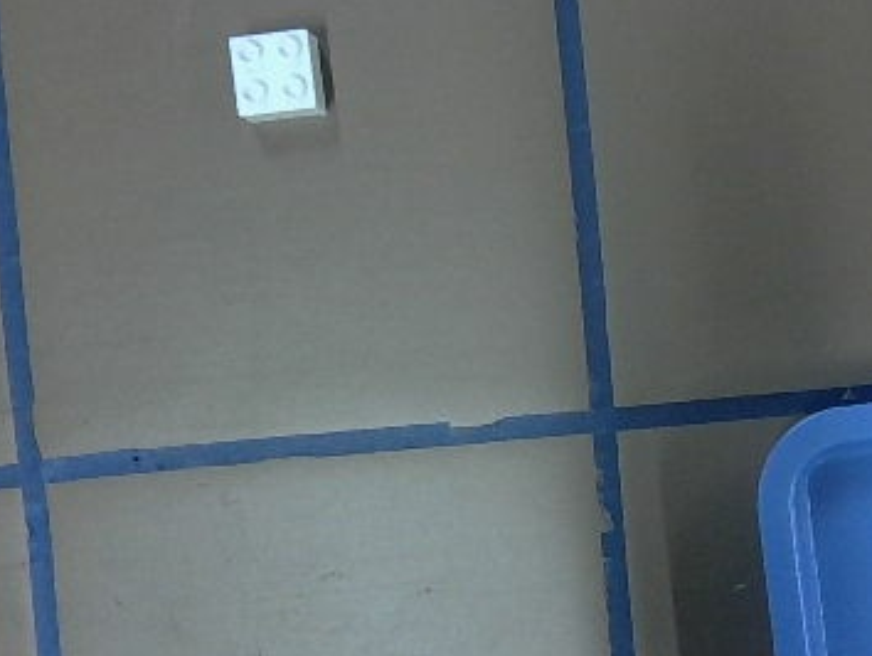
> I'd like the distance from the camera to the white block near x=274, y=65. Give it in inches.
17.9 in
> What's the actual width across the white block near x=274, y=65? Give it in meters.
0.034 m
